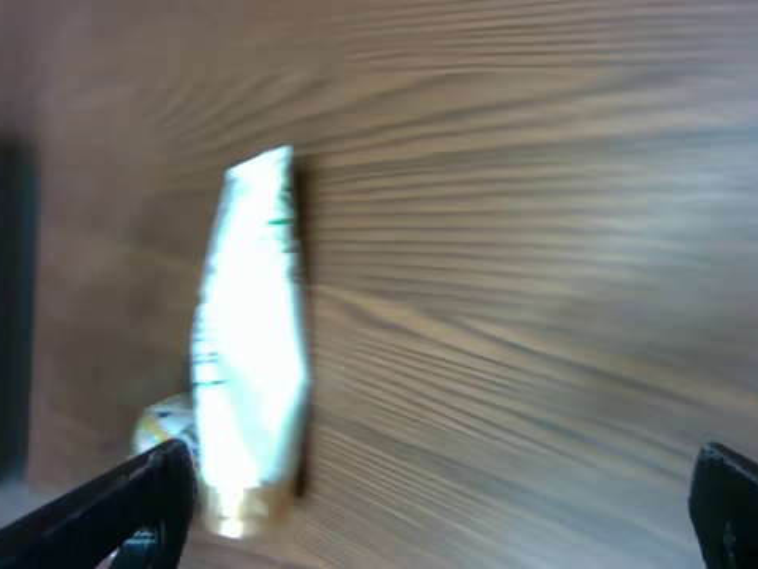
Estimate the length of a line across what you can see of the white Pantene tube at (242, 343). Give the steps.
True span ≈ 5.9 cm
Endpoints: (191, 347), (301, 339)
Apparent span = √((301 − 191)² + (347 − 339)²) = 110 px
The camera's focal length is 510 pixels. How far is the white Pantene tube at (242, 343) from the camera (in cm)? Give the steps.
Distance from the camera = focal length × true span / apparent span = 510 × 5.9 / 110 = 27.4 cm
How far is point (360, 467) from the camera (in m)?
0.289
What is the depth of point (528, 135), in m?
0.237
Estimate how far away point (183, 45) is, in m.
0.356
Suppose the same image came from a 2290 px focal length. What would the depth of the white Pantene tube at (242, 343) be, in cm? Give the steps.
Distance from the camera = focal length × true span / apparent span = 2290 × 5.9 / 110 = 122.8 cm
